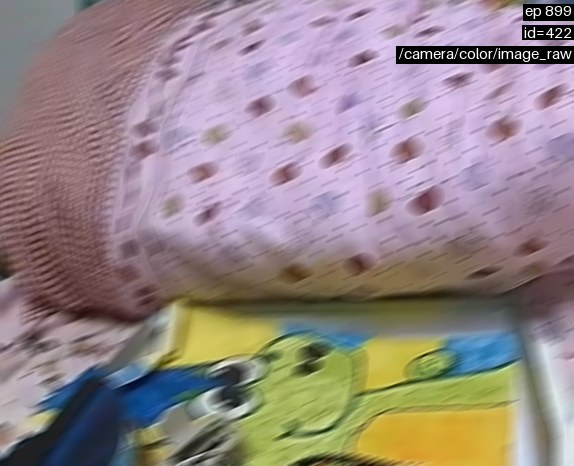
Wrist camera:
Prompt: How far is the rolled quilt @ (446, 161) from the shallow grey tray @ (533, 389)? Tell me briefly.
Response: Approximately 177 millimetres.

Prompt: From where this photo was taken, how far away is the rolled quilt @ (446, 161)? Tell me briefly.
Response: About 383 millimetres.

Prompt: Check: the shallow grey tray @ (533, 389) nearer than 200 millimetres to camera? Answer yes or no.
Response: no

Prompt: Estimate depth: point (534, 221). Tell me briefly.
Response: It's 355 millimetres away.

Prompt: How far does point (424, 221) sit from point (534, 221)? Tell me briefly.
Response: It comes to 81 millimetres.

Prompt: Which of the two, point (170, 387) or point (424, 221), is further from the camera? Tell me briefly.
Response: It would be point (170, 387).

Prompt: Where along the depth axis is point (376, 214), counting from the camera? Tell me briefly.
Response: Somewhere near 404 millimetres.

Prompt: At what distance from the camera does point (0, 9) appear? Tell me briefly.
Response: I'd say 1248 millimetres.

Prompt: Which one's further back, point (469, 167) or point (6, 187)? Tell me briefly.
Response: Point (6, 187) is the more distant one.

